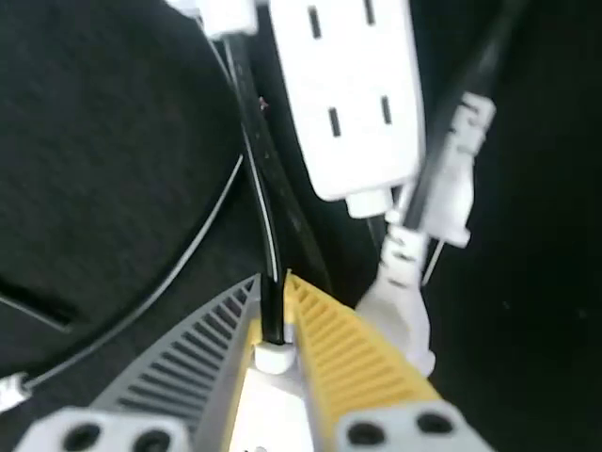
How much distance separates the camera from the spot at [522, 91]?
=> 116 mm
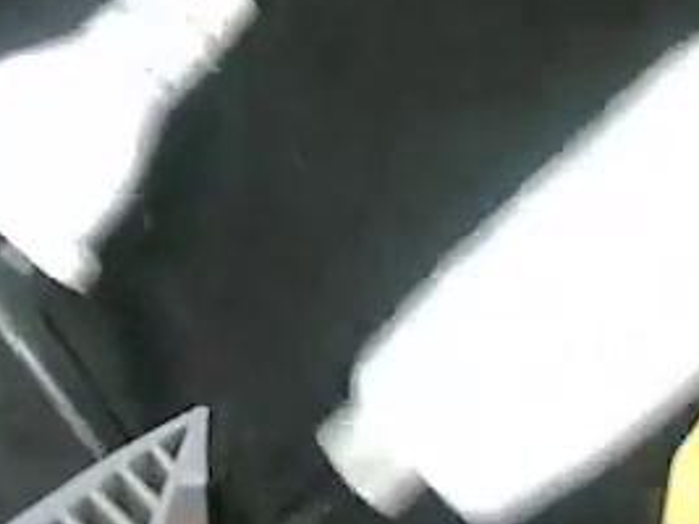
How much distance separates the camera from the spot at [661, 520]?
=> 144 mm
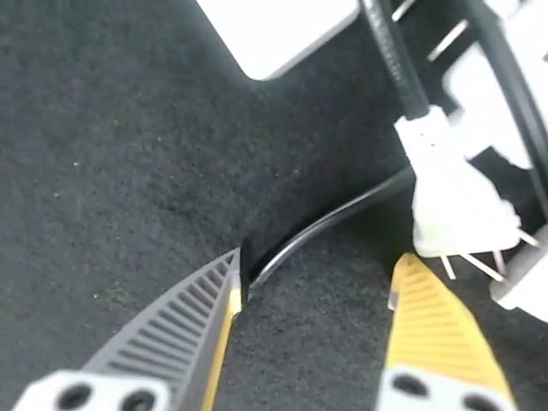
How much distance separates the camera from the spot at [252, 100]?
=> 117 mm
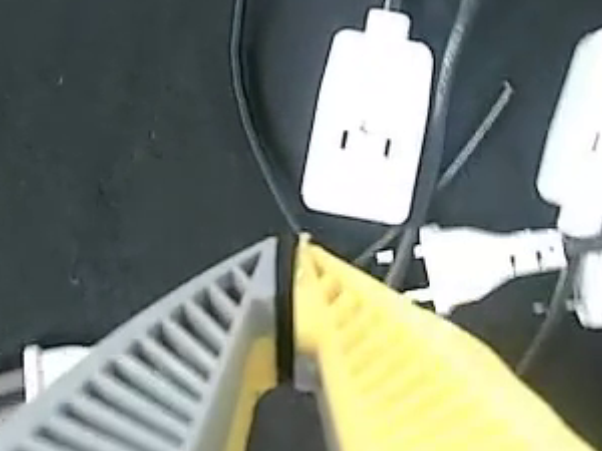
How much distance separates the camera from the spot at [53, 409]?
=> 95 mm
